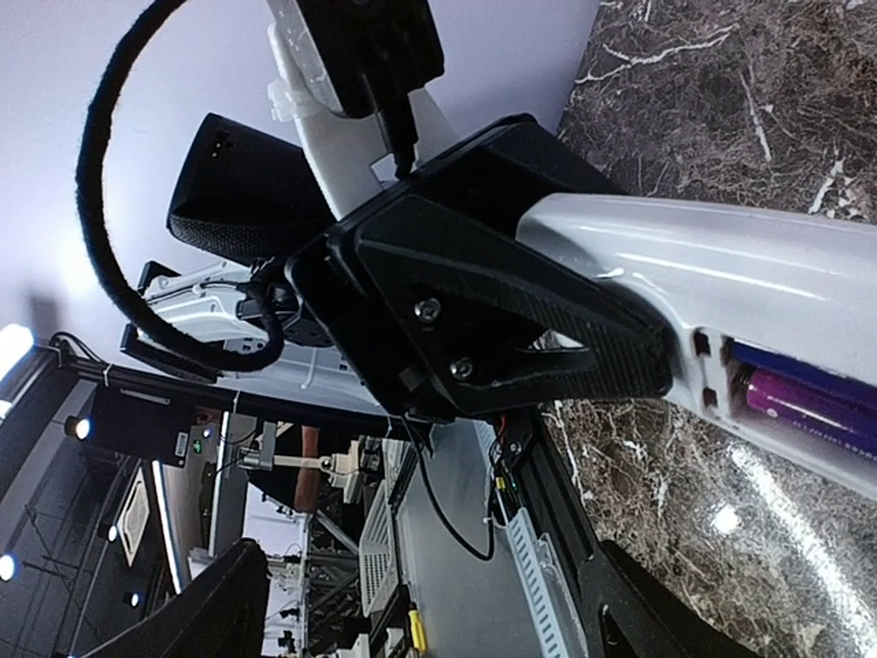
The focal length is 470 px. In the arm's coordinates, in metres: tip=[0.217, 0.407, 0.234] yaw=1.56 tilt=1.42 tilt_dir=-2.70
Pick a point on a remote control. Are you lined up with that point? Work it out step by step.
Remote control: at (713, 267)
Spot straight below the gripper: (856, 522)
Offset right in the picture: about 0.074 m (as if seen from straight overhead; perspective puts the point's pixel left of the landing spot)
Offset up in the picture: about 0.029 m
Picture right, in the arm's axes = (cos(yaw), sin(yaw)) = (cos(1.56), sin(1.56)) = (0.011, 1.000)
Picture up, in the arm's axes = (-sin(yaw), cos(yaw)) = (-1.000, 0.011)
Move = offset right * picture right + offset up * picture up = 0.074 * (0.011, 1.000) + 0.029 * (-1.000, 0.011) = (-0.028, 0.074) m
Goal = tip + move = (0.217, 0.407) + (-0.028, 0.074) = (0.189, 0.481) m
Distance to move = sqrt((-0.028)^2 + 0.074^2) = 0.079 m
Lined up (within 0.02 m)? 0.079 >= 0.02, so no
